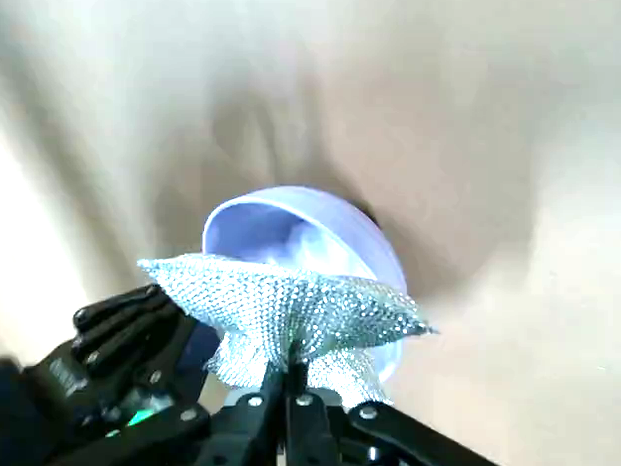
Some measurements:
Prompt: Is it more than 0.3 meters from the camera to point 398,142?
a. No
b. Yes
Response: a

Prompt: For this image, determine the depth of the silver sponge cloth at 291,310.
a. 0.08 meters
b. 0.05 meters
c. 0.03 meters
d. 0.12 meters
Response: d

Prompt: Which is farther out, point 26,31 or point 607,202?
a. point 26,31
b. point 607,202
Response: a

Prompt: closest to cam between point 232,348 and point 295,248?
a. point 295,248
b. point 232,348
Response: b

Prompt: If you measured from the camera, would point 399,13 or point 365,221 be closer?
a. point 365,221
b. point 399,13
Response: b

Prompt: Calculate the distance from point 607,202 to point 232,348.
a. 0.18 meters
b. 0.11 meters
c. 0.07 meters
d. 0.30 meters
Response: a

